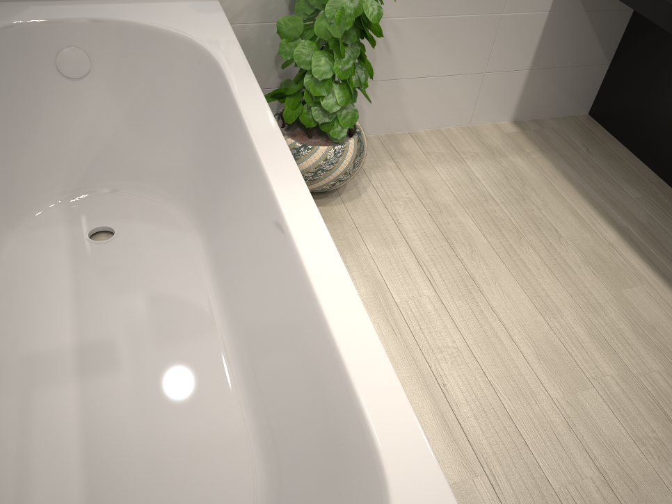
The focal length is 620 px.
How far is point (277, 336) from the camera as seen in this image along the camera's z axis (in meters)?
1.45

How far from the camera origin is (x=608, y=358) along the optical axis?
6.69 feet

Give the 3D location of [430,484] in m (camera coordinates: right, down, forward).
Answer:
(0.14, 0.35, 0.94)

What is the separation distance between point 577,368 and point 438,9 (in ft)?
4.91

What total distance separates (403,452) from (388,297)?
1.17m

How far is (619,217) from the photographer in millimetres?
2594

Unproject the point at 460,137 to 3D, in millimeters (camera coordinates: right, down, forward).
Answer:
(594, -546, 2918)

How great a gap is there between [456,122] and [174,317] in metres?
1.71

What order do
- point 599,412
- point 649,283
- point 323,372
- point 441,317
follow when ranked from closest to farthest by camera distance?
point 323,372 → point 599,412 → point 441,317 → point 649,283

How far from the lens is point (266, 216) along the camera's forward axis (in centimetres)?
146

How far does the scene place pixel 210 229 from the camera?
2.09 meters

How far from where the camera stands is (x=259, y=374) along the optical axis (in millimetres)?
1620

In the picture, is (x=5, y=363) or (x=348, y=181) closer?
(x=5, y=363)

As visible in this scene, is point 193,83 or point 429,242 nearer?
point 193,83

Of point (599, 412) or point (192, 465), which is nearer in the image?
point (192, 465)

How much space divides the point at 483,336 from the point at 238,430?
33.9 inches

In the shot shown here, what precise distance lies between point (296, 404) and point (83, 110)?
1363mm

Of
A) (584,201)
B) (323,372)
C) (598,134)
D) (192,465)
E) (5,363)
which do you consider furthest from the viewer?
(598,134)

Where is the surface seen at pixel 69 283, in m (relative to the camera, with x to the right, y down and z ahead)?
(-0.85, 0.10, 1.97)

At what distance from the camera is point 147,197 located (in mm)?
2303

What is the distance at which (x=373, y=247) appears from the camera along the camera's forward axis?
2.30 m

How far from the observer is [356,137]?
7.67 ft

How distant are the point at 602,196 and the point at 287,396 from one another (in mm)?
1900
